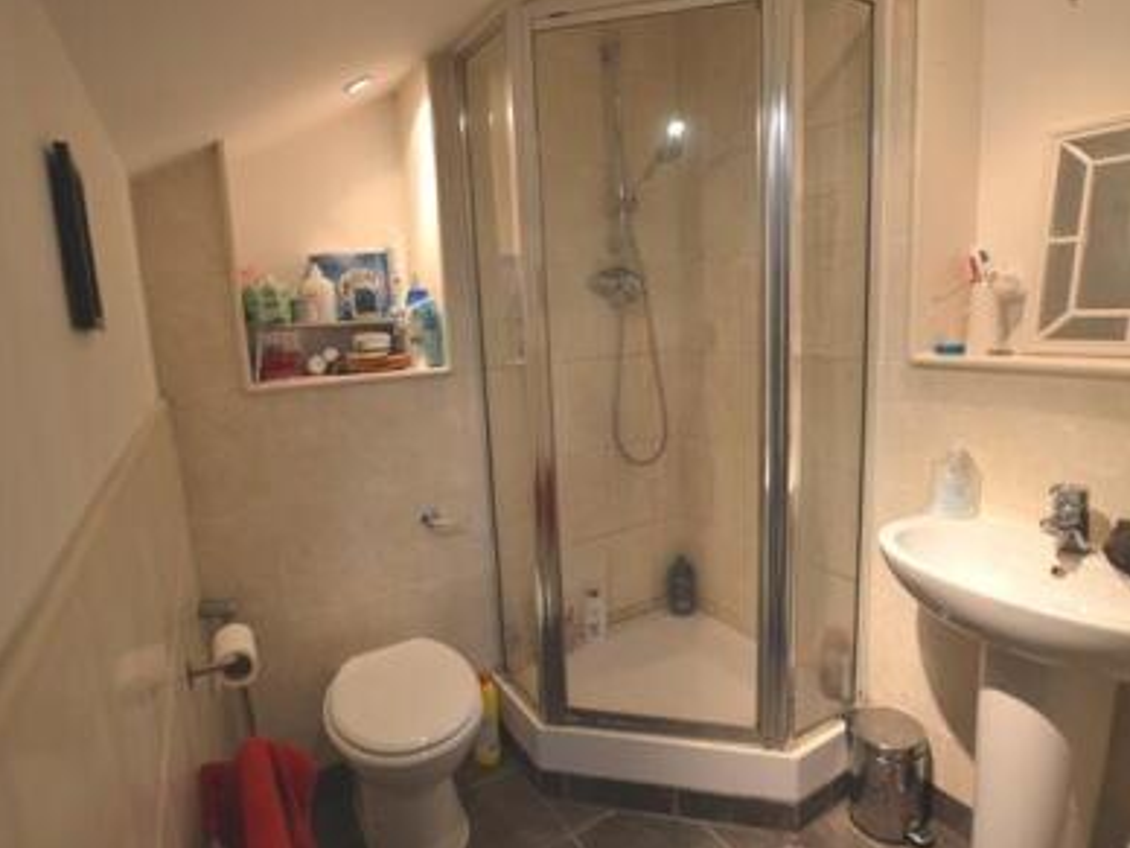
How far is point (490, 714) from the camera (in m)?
1.698
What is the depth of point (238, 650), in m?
1.290
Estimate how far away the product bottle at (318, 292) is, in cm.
152.4
